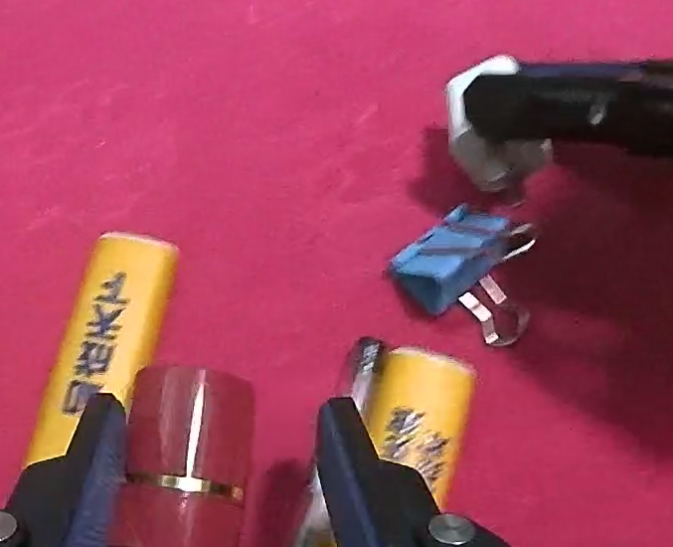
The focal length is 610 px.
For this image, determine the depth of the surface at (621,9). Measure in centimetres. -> It's roughly 27.0 cm from the lens.
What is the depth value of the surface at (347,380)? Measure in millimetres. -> About 154 mm.
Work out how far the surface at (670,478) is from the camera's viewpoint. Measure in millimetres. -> It's about 156 mm away.
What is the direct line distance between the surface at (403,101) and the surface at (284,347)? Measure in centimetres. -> Around 10.2 cm.
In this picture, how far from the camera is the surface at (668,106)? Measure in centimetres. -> 11.9 cm or so.
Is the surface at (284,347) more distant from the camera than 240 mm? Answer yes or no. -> no
